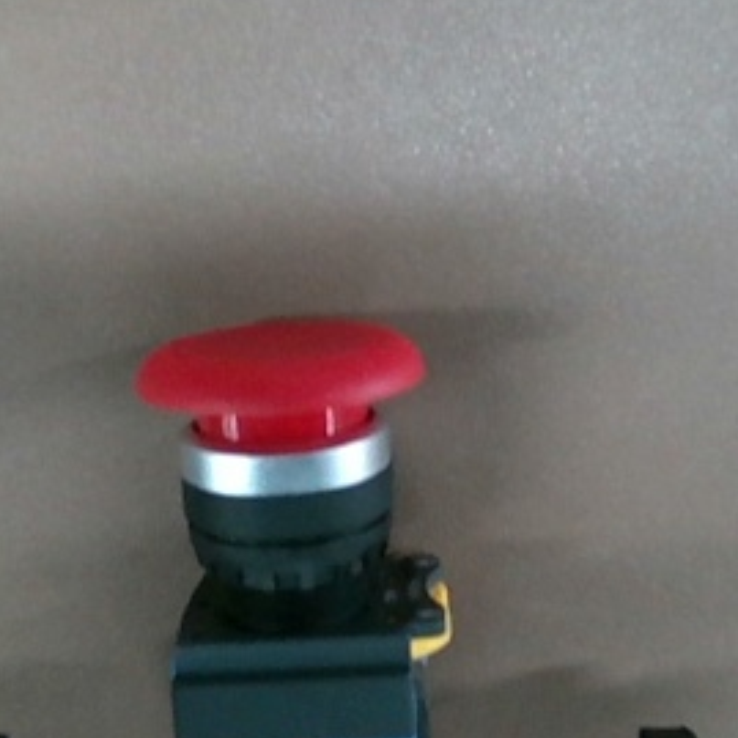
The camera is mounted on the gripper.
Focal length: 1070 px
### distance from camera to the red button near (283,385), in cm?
Maybe 14.2 centimeters.

